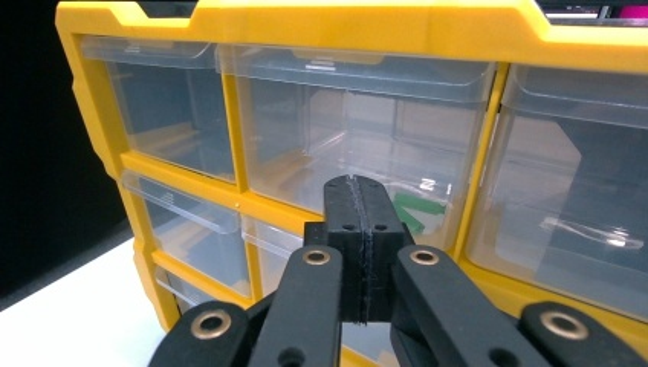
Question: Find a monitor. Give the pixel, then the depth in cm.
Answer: Not in this picture.

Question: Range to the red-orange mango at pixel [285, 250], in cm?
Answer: Not in the image.

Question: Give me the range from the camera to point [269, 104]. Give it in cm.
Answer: 16.1 cm.

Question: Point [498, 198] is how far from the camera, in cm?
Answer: 12.3 cm.

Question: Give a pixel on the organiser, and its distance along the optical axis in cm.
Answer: [344, 29], 11.7 cm

